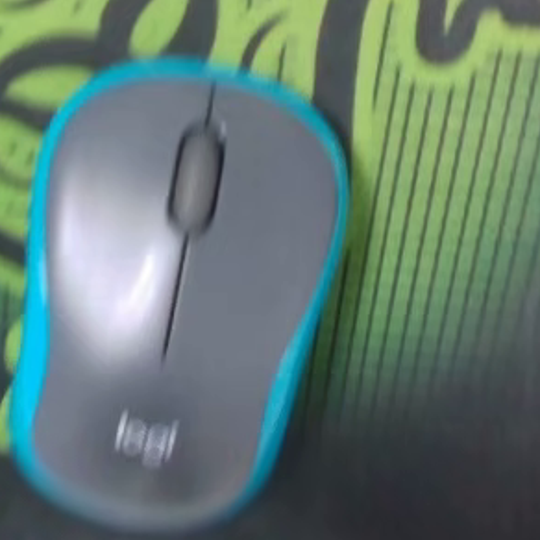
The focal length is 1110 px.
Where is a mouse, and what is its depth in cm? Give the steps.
Location: (189, 209)
Endpoints: (142, 531), (209, 64)
Size in the image = sqrt((209 - 142)**2 + (531 - 64)**2) = 472 px
Real size ~ 8.9 cm
Distance from the camera = focal length * real size / size in the image = 1110 * 8.9 / 472 = 20.9 cm
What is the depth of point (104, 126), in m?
0.20
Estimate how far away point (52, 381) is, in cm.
20.6
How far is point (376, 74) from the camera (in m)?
0.21
